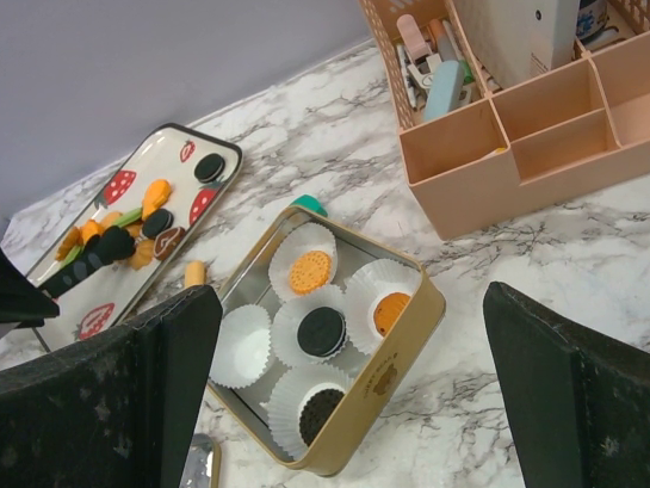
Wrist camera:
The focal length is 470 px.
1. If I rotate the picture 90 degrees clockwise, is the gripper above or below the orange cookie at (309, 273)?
below
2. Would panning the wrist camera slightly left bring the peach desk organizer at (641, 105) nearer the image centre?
no
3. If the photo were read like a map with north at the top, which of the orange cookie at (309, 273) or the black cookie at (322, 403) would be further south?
the black cookie
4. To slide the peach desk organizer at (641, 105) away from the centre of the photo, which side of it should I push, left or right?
left
